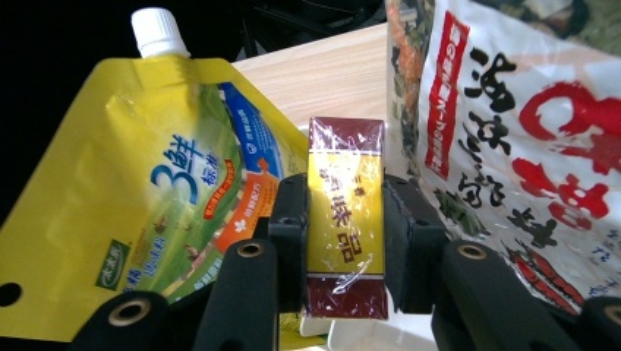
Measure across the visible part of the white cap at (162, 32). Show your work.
True span ~ 1.9 cm
Edges: (137, 39), (177, 29)
Span in pixels = sqrt((177 - 137)**2 + (39 - 29)**2) = 41 px
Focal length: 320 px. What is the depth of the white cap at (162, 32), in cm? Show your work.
Distance from the camera = focal length * true span / span in pixels = 320 * 1.9 / 41 = 14.8 cm
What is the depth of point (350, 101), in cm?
33.7
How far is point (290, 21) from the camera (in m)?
1.352
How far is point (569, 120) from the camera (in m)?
0.074
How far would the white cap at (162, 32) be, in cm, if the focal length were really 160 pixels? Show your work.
Distance from the camera = focal length * true span / span in pixels = 160 * 1.9 / 41 = 7.4 cm
